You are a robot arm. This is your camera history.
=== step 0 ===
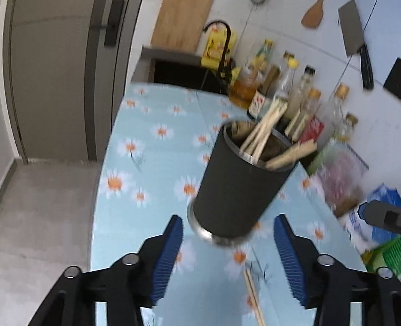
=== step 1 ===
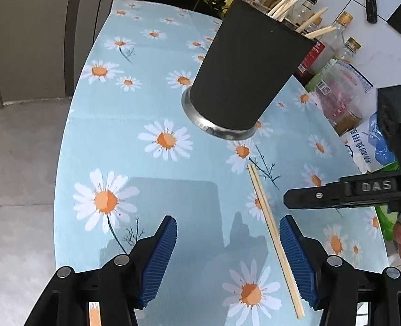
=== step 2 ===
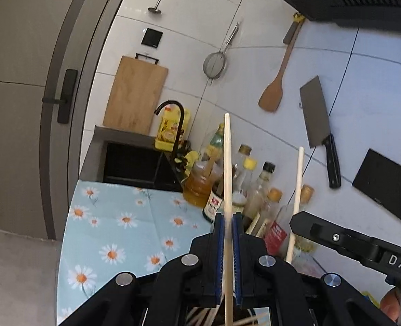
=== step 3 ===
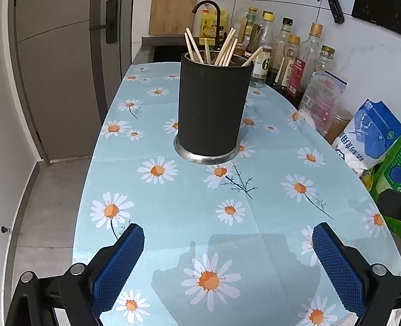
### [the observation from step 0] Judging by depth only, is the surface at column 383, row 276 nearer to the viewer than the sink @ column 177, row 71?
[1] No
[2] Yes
[2]

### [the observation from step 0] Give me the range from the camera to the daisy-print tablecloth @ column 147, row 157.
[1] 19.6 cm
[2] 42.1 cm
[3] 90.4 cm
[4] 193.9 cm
[2]

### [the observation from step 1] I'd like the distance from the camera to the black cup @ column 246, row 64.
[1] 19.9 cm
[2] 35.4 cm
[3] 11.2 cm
[1]

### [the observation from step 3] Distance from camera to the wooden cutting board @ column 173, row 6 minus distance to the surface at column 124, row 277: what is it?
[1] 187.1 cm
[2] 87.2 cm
[2]

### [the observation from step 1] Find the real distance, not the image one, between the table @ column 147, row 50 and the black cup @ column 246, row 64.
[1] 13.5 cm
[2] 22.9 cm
[2]

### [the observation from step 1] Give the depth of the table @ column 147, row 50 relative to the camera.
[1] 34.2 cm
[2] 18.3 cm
[1]

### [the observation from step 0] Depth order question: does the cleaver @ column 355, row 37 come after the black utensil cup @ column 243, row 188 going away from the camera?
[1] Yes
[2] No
[1]

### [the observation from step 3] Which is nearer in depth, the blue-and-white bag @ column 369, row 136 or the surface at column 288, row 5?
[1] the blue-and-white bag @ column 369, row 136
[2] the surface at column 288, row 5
[1]

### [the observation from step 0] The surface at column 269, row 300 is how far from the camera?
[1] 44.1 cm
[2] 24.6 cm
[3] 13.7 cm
[2]

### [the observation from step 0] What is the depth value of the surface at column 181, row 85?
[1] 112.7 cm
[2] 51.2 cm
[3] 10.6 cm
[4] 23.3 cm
[1]

